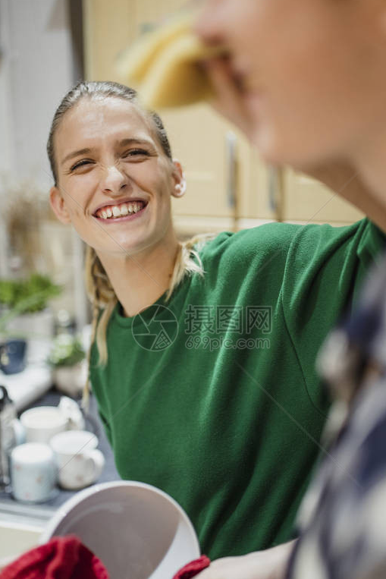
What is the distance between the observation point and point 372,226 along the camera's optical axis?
1.13 feet

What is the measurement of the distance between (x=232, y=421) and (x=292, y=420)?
0.04 meters

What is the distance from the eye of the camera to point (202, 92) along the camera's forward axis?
0.22m

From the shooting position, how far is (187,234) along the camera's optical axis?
44 centimetres

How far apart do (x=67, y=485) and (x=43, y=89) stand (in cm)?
59

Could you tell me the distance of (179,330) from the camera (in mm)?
421

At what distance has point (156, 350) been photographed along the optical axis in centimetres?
45

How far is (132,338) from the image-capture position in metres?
0.48

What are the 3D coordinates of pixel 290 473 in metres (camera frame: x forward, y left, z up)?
(0.43, -0.07, -0.13)

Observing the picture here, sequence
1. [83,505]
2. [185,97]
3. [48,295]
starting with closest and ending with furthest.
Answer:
1. [185,97]
2. [83,505]
3. [48,295]

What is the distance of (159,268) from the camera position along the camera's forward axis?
16.4 inches

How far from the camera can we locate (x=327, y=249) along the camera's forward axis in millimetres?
406

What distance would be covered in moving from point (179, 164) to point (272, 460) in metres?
0.21

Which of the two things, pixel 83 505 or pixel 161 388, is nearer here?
pixel 83 505

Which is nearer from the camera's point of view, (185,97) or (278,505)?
(185,97)

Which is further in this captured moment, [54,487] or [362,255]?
[54,487]

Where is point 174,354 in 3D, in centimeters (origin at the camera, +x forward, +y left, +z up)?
(43, 1, -5)

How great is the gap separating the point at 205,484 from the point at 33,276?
2.18 ft

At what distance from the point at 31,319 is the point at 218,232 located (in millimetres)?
880

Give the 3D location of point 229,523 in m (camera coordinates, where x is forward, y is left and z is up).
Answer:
(0.44, -0.03, -0.17)

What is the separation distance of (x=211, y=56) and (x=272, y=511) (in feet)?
1.06

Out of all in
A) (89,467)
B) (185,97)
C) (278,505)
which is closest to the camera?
(185,97)

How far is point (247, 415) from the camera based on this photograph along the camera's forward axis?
0.43 m
